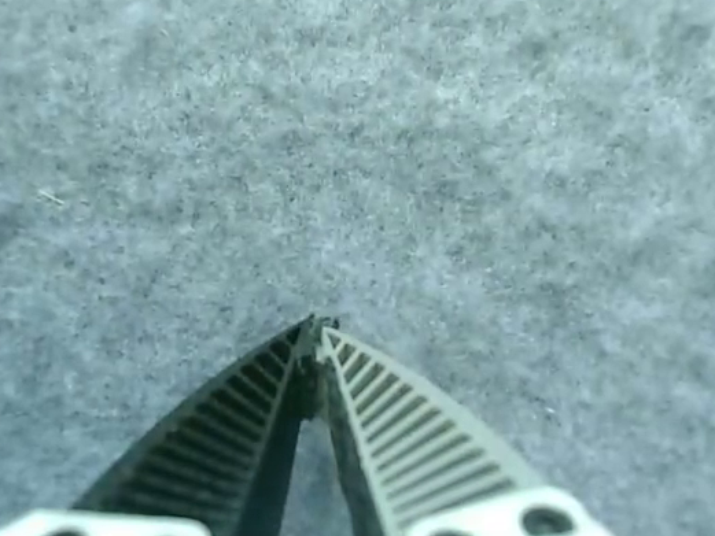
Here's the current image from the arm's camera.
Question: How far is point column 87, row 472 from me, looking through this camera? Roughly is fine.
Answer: 135 mm.

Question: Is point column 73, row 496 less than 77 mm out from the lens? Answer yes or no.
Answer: No.

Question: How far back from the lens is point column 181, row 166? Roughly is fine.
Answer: 138 mm.

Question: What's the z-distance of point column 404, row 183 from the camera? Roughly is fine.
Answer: 137 mm.

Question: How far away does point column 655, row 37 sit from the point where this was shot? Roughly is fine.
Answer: 138 mm.

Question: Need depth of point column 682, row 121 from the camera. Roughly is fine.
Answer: 137 mm.

